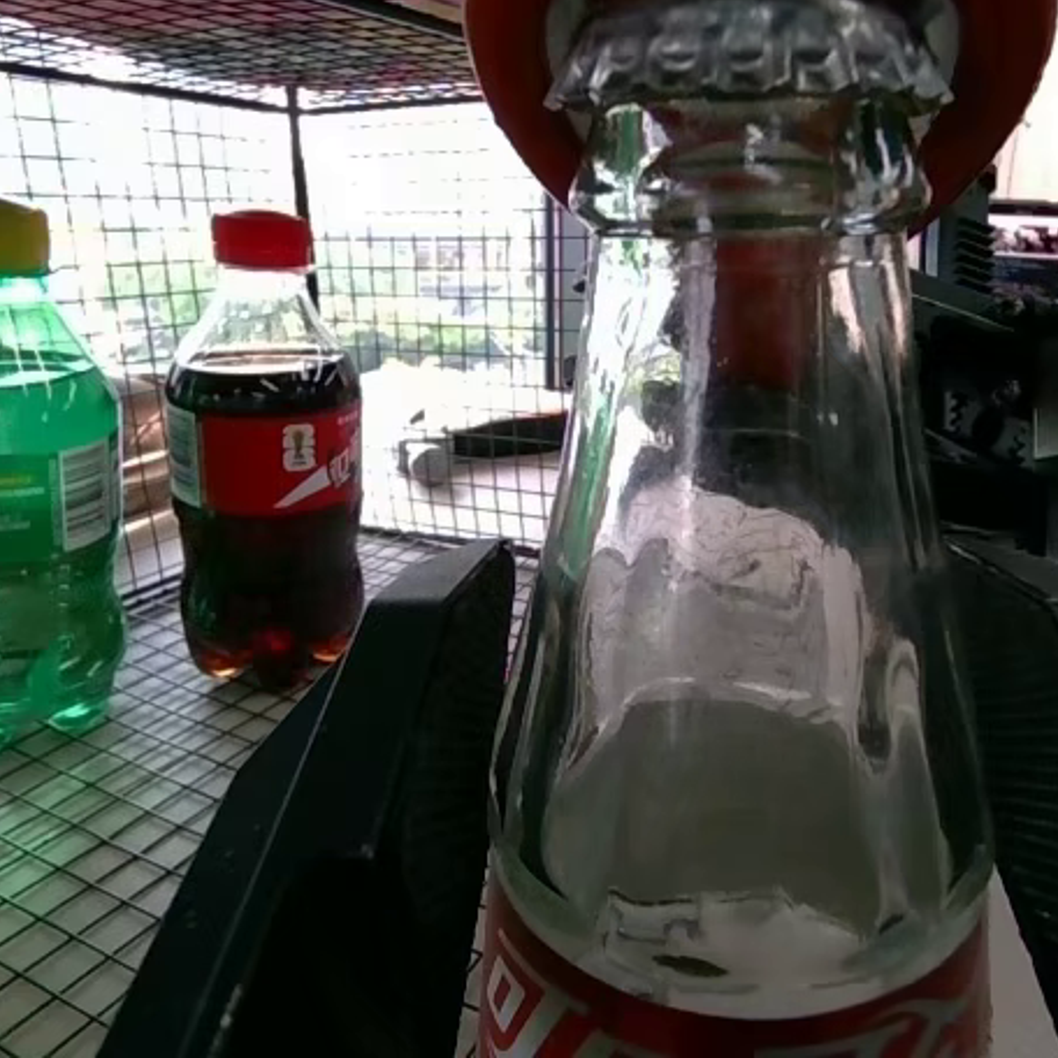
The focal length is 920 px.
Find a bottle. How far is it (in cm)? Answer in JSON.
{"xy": [10, 418], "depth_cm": 25.5}
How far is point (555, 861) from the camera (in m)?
0.07
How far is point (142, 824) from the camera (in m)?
0.25
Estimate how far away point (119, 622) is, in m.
0.30
